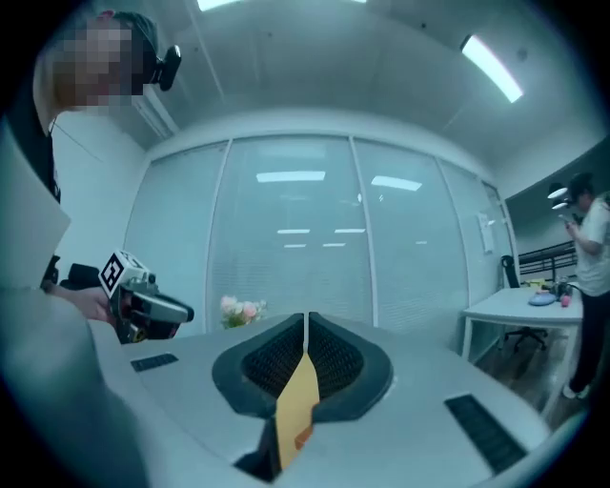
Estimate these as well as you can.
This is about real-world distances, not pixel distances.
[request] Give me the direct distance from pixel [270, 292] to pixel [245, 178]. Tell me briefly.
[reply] About 84.0cm.
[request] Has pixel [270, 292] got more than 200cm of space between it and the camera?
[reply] nope
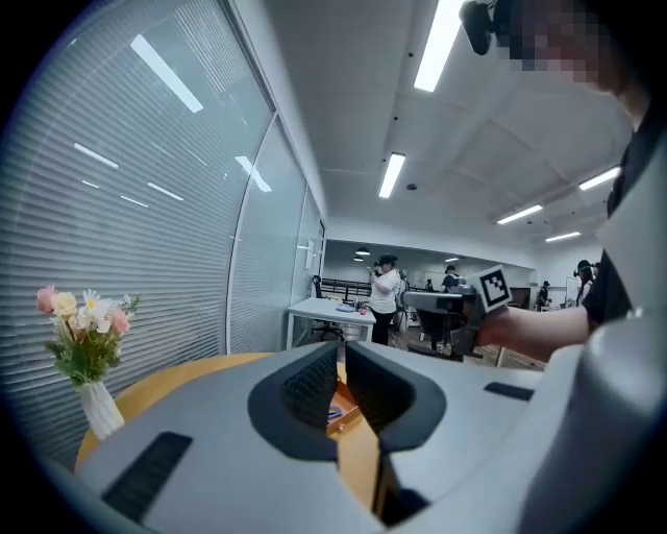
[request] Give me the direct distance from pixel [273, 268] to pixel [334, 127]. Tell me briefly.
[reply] About 248.4cm.
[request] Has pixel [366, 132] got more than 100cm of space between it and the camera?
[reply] yep
